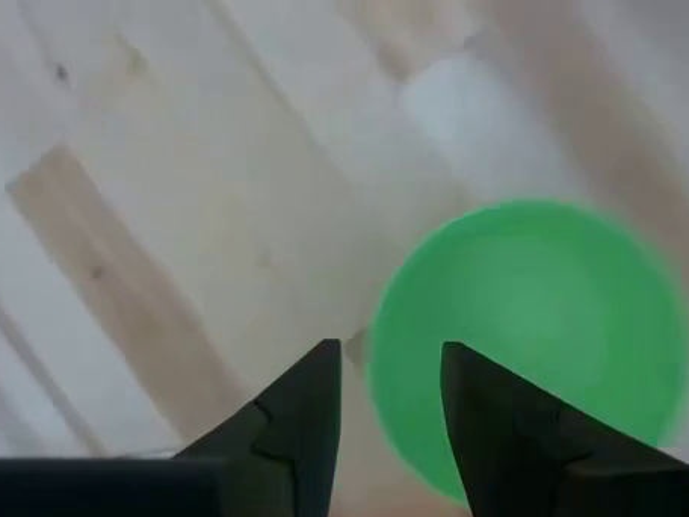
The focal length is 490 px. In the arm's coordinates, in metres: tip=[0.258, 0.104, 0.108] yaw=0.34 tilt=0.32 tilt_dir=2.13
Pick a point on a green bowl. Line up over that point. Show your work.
Green bowl: at (532, 348)
Where the gripper would land: (388, 317)
Offset right in the image: about 0.061 m
Offset up in the image: about -0.015 m
Image right, in the arm's axes = (cos(yaw), sin(yaw)) = (cos(0.34), sin(0.34)) = (0.943, 0.333)
Image up, in the arm's axes = (-sin(yaw), cos(yaw)) = (-0.333, 0.943)
Move = offset right * image right + offset up * image up = 0.061 * (0.943, 0.333) + (-0.015) * (-0.333, 0.943) = (0.063, 0.006) m
Target = tip + move = (0.258, 0.104) + (0.063, 0.006) = (0.321, 0.110) m
Distance to move = sqrt(0.063^2 + 0.006^2) = 0.063 m
Lined up already (within 0.02 m)? 0.063 >= 0.02, so no
